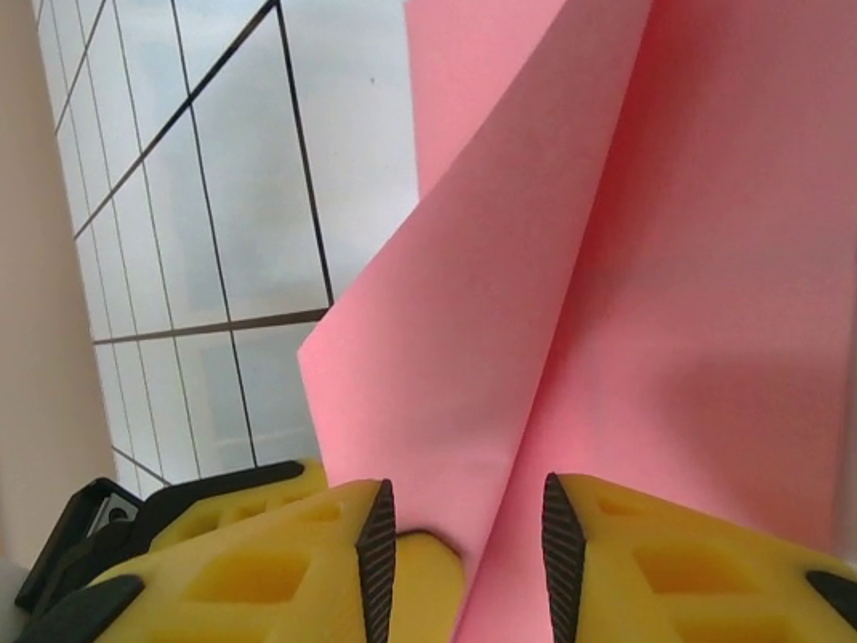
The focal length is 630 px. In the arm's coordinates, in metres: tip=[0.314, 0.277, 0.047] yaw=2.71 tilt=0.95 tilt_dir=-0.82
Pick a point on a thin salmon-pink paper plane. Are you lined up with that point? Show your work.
Thin salmon-pink paper plane: pixel (614, 292)
Going straight down, the gripper lands at: (623, 445)
Offset right in the image ≈ -0.002 m
Offset up in the image ≈ 0.029 m
Image right, in the arm's axes = (cos(yaw), sin(yaw)) = (cos(2.71), sin(2.71)) = (-0.908, 0.418)
Image up, in the arm's axes = (-sin(yaw), cos(yaw)) = (-0.418, -0.908)
Move = offset right * image right + offset up * image up = -0.002 * (-0.908, 0.418) + 0.029 * (-0.418, -0.908) = (-0.010, -0.027) m
Target = tip + move = (0.314, 0.277) + (-0.010, -0.027) = (0.304, 0.250) m
Length of the move = sqrt((-0.010)^2 + (-0.027)^2) = 0.029 m
Lined up (within 0.02 m)? 0.029 >= 0.02, so no
